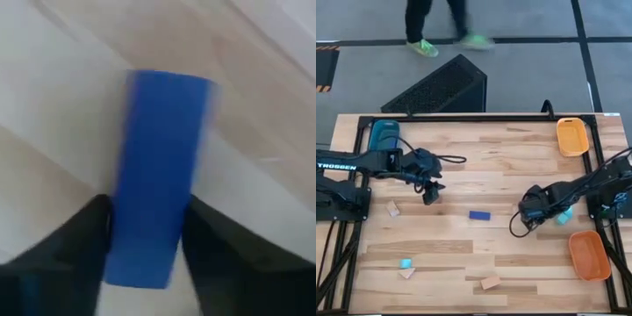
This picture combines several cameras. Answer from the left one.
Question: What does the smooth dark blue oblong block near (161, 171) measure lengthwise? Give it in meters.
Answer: 0.071

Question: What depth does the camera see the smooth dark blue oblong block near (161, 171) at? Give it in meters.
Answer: 0.089

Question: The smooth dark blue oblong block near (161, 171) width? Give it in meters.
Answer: 0.023

